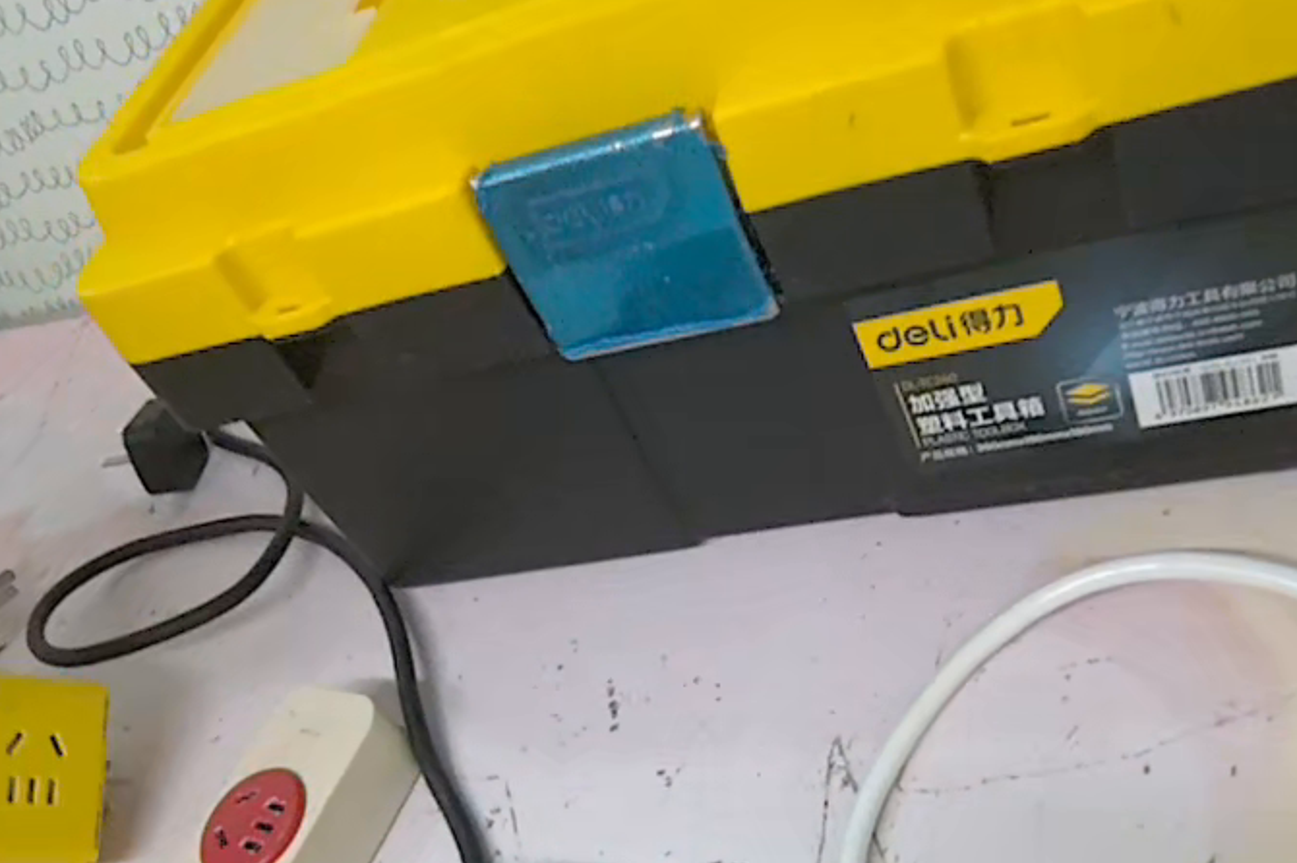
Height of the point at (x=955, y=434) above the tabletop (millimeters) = 38
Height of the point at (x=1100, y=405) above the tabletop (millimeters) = 41
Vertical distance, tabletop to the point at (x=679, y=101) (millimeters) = 158
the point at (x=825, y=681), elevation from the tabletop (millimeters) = 0
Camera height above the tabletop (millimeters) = 296
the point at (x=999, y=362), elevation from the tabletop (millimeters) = 61
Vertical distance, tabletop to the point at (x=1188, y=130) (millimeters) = 125
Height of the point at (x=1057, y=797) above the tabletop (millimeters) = 0
